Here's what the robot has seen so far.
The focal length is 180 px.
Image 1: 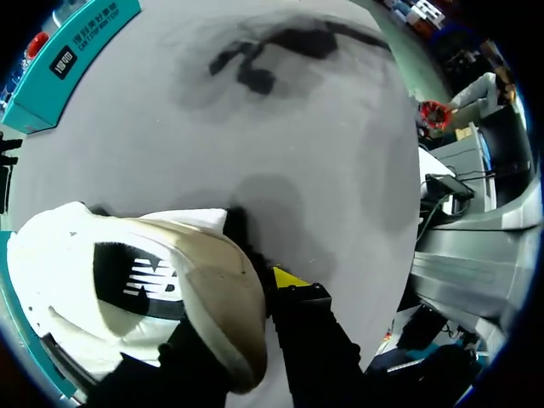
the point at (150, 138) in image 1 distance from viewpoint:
15.5cm
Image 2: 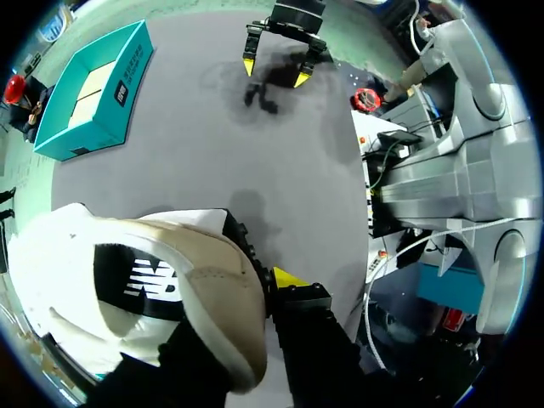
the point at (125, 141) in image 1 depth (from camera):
15.0cm
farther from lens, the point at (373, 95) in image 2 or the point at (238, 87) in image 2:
the point at (373, 95) in image 2
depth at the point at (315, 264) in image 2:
40.8cm
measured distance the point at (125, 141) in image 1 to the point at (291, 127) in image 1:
18.8cm
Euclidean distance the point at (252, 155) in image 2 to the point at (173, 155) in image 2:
17.7cm
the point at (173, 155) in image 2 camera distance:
35.3cm
